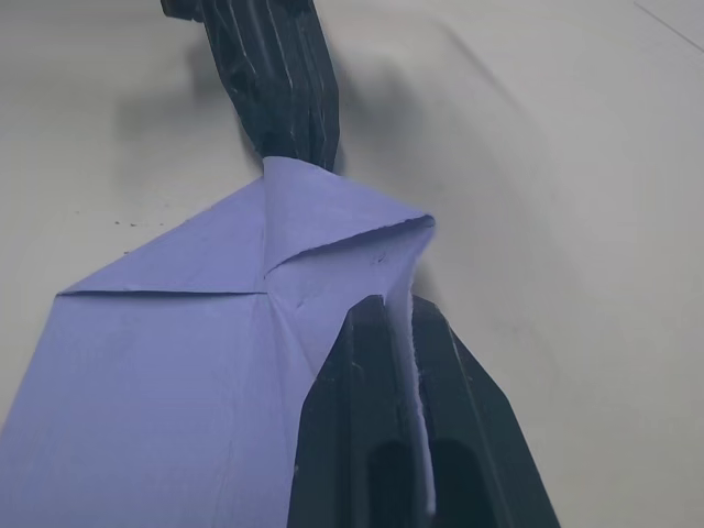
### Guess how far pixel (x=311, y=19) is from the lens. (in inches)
Approximately 5 in.

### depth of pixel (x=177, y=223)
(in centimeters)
Estimated at 13 cm.

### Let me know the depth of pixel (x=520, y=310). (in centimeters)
13 cm, roughly.

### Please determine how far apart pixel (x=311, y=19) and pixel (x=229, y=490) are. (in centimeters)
Looks like 14 cm.

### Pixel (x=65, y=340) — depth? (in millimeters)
The depth is 103 mm.

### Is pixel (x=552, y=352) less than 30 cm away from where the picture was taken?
Yes.

